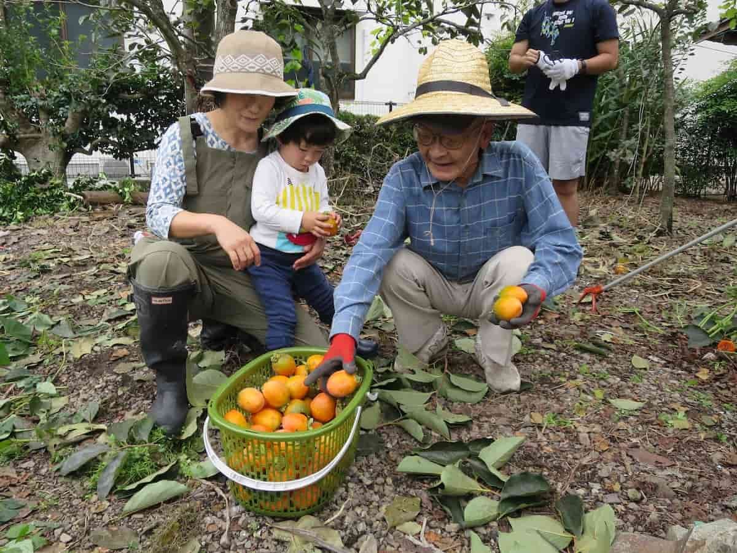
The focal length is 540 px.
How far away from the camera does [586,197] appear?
6238 millimetres

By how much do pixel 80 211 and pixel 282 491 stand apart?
4.55 metres

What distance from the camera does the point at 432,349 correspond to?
230cm

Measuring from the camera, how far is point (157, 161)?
2.01m

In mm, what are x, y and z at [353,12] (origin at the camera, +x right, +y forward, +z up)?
(-107, 3861, 1884)

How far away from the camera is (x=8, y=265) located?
359cm

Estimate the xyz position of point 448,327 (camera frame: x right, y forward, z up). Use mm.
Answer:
(414, 2814, -264)

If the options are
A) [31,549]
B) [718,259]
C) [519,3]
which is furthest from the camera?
[519,3]

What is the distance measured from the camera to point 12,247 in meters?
4.00

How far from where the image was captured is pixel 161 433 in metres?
1.80

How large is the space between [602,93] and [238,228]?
6052mm

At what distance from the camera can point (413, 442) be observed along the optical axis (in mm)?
1869

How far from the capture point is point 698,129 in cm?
738

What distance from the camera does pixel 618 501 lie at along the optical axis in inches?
63.2

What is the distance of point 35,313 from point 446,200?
7.20 ft

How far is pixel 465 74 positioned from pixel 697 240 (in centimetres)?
127

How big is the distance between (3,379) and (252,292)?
1.10 metres

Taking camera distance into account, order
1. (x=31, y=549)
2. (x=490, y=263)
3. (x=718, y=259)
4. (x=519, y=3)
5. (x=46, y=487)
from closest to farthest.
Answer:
(x=31, y=549), (x=46, y=487), (x=490, y=263), (x=718, y=259), (x=519, y=3)

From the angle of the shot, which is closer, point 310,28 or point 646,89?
point 310,28

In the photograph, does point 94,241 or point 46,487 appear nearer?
point 46,487

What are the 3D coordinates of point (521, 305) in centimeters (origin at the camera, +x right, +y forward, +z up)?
(49, 173, -9)

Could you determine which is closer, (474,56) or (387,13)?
(474,56)

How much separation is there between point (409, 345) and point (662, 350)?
1.25 m
